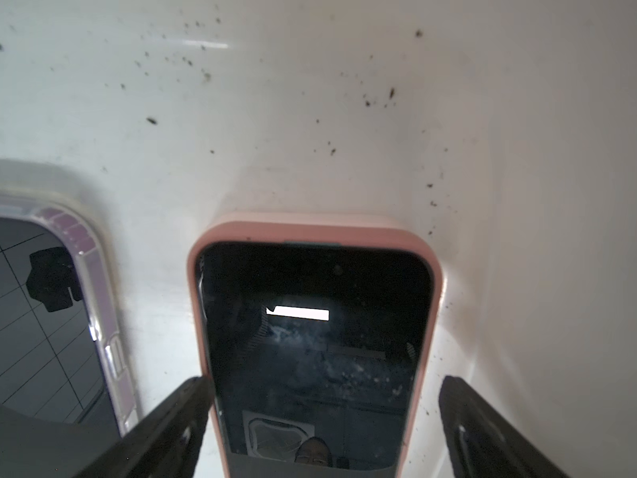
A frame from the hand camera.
Question: What's the camera depth reading for pixel (268, 73)?
Answer: 77 mm.

Question: What's the camera depth reading for pixel (222, 138)?
Answer: 84 mm.

Question: What's the camera depth reading for pixel (168, 437)?
Answer: 72 mm.

Question: What's the camera depth reading for pixel (238, 87)?
Answer: 79 mm.

Question: What's the camera depth reading for pixel (261, 80)?
Answer: 78 mm.

